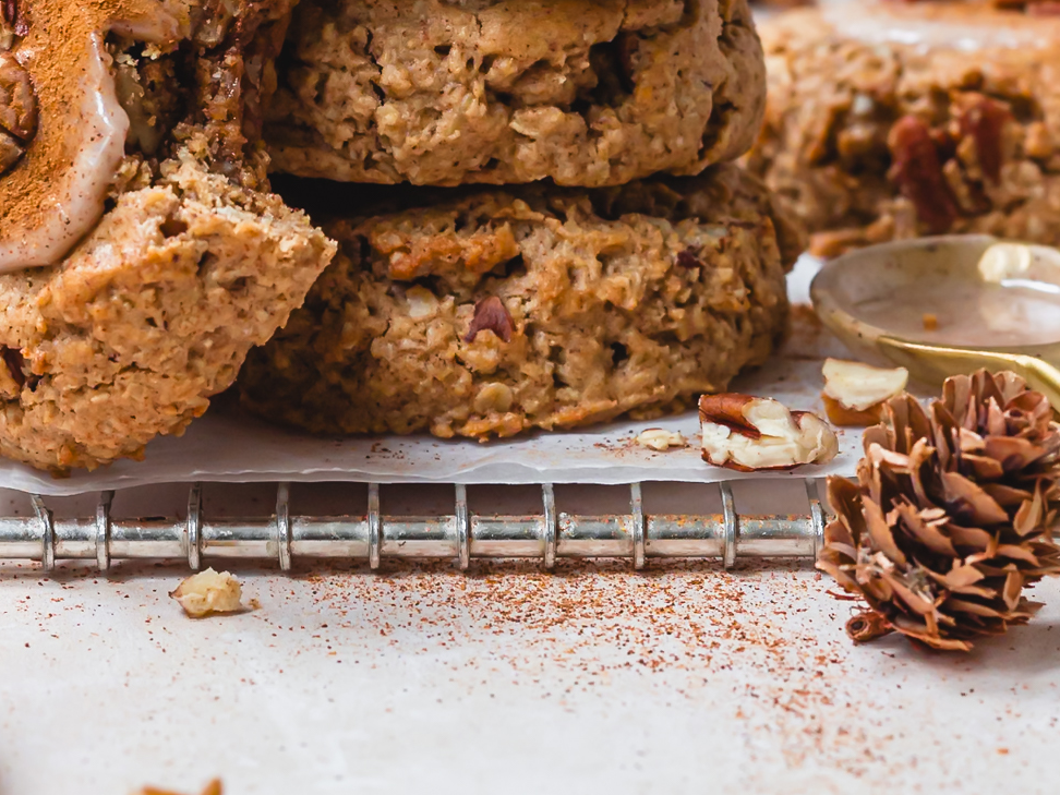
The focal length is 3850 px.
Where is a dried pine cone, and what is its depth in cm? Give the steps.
Position in the image: (953, 515)
Edges: (872, 637), (1032, 389)
Apparent span = √((1032 - 872)² + (637 - 389)²) = 295 px
Physical span ≈ 3.1 cm
Depth = focal length · physical span / apparent span = 3850 · 3.1 / 295 = 40.5 cm
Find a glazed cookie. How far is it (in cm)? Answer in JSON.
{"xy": [91, 119], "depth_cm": 41.8}
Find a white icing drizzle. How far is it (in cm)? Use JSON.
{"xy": [91, 108], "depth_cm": 41.8}
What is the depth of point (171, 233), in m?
0.412
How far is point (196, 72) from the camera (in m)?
0.426
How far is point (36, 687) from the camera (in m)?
0.400
